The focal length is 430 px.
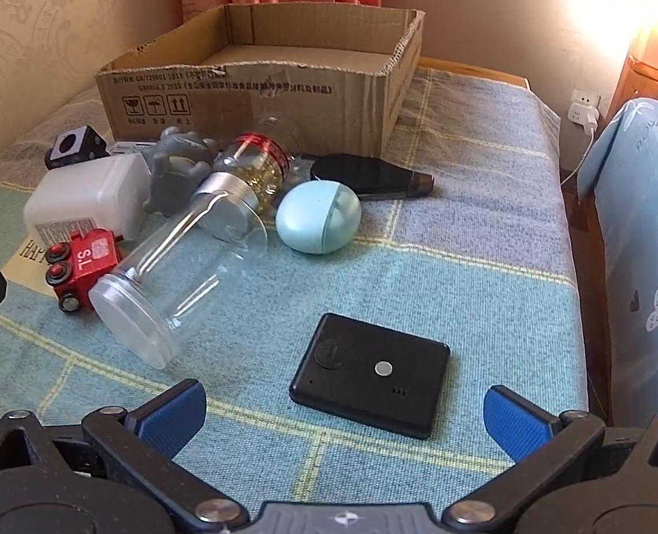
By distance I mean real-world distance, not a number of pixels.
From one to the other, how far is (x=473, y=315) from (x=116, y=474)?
0.659 feet

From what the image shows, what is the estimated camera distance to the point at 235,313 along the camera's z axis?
0.232 meters

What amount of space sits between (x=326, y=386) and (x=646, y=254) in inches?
28.12

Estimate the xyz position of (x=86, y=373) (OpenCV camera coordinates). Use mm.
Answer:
(-133, 57, 204)

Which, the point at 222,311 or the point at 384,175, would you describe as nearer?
the point at 222,311

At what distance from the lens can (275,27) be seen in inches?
18.91

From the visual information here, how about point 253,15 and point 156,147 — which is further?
point 253,15

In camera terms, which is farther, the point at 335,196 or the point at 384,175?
the point at 384,175

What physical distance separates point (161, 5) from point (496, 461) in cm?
75.7

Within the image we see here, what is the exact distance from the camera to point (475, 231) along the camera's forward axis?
274 mm

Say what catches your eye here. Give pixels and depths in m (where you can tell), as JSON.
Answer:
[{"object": "pale blue egg-shaped case", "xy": [319, 216], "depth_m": 0.252}, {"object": "red toy train", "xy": [80, 266], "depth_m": 0.220}, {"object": "white plastic container", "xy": [83, 199], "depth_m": 0.246}, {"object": "empty cardboard box", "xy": [268, 86], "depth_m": 0.288}, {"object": "clear glass bottle", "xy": [175, 271]}]

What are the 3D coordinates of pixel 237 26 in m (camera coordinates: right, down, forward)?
(-0.119, -0.311, 0.487)

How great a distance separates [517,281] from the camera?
9.60 inches

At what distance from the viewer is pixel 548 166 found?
1.087 ft

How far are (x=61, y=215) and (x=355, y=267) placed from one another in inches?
7.75

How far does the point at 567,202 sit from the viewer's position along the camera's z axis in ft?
3.480

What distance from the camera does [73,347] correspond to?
0.215 m

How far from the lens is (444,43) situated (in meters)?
1.033
